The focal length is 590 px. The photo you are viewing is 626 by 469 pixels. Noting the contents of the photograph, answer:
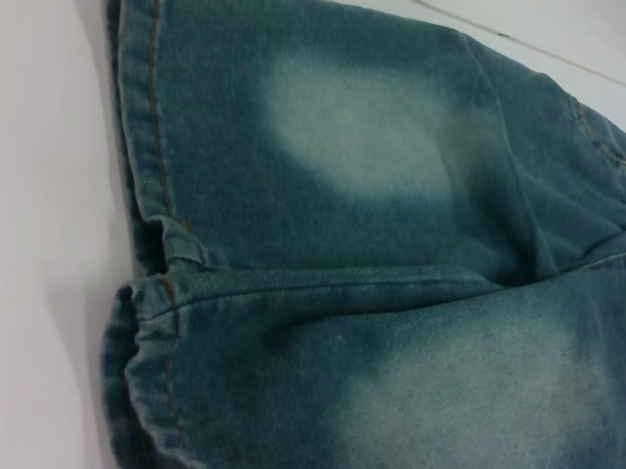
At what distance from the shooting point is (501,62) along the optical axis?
43.4cm

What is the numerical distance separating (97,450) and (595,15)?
2.418 ft

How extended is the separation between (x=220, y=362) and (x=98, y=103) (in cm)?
12.0

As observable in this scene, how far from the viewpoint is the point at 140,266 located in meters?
0.227

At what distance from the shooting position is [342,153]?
323 mm

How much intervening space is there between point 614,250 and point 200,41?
1.029 feet

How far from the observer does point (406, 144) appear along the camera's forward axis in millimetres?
361

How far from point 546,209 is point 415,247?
128mm

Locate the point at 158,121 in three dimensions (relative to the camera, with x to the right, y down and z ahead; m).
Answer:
(-0.064, -0.050, 0.260)

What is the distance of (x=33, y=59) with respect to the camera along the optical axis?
0.792 ft

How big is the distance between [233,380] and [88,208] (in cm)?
8.5

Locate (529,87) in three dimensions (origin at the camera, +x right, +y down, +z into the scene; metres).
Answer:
(0.163, -0.109, 0.438)

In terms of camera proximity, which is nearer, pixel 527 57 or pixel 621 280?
pixel 621 280

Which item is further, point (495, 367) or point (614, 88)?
point (614, 88)

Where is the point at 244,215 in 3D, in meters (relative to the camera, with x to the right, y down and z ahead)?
(-0.028, -0.010, 0.264)

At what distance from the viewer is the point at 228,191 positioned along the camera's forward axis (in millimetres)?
264

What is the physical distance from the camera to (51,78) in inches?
9.53

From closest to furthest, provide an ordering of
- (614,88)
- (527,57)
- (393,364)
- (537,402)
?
(393,364)
(537,402)
(527,57)
(614,88)

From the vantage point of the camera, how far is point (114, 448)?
19.5 cm

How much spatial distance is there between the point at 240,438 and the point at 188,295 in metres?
0.054

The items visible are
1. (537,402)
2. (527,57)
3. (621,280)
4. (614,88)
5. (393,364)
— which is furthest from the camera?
(614,88)

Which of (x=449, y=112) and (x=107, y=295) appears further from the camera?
(x=449, y=112)

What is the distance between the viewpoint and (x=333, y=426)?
0.237 metres
